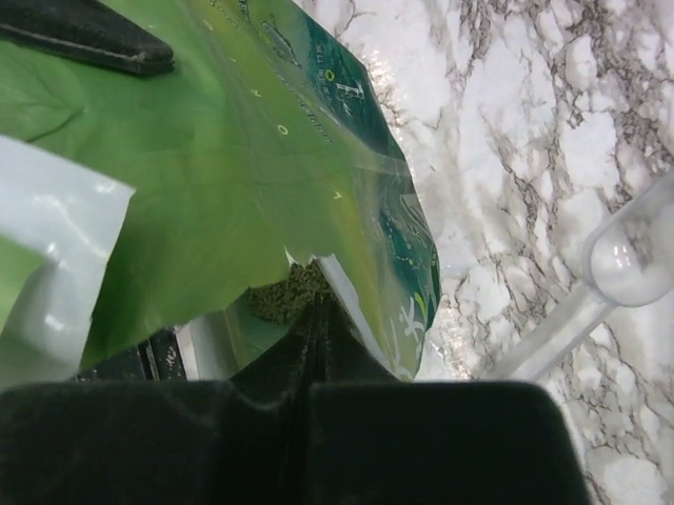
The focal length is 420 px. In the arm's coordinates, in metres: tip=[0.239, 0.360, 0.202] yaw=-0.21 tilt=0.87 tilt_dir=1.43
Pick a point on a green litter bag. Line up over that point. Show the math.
Green litter bag: at (260, 158)
Where the gripper would land: (351, 277)
Offset right in the image ≈ -0.009 m
Offset up in the image ≈ 0.044 m
Image right, in the arm's axes = (cos(yaw), sin(yaw)) = (cos(-0.21), sin(-0.21)) = (0.978, -0.208)
Image up, in the arm's axes = (-sin(yaw), cos(yaw)) = (0.208, 0.978)
Move = offset right × image right + offset up × image up = -0.009 × (0.978, -0.208) + 0.044 × (0.208, 0.978) = (0.000, 0.045) m
Goal = tip + move = (0.239, 0.360) + (0.000, 0.045) = (0.239, 0.405) m
Distance to move = √(0.000² + 0.045²) = 0.045 m
Already lined up (within 0.02 m)? 0.045 ≥ 0.02, so no
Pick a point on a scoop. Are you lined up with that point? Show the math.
Scoop: at (628, 253)
Where the gripper would land: (351, 277)
Offset right in the image ≈ 0.210 m
Offset up in the image ≈ 0.017 m
Image right, in the arm's axes = (cos(yaw), sin(yaw)) = (cos(-0.21), sin(-0.21)) = (0.978, -0.208)
Image up, in the arm's axes = (-sin(yaw), cos(yaw)) = (0.208, 0.978)
Move = offset right × image right + offset up × image up = 0.210 × (0.978, -0.208) + 0.017 × (0.208, 0.978) = (0.209, -0.027) m
Goal = tip + move = (0.239, 0.360) + (0.209, -0.027) = (0.448, 0.333) m
Distance to move = √(0.209² + (-0.027)²) = 0.211 m
Lined up (within 0.02 m)? 0.211 ≥ 0.02, so no
